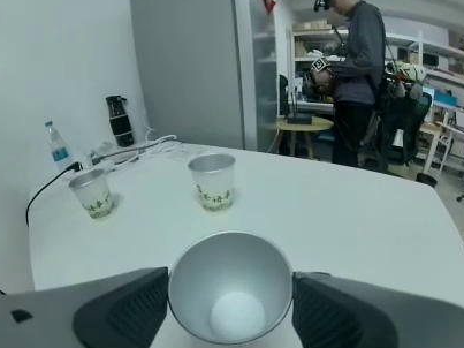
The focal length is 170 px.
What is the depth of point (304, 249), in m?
0.214
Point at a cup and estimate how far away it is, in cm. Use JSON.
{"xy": [217, 176], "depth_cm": 25.1}
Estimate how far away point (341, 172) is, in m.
0.385
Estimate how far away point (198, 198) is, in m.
0.340
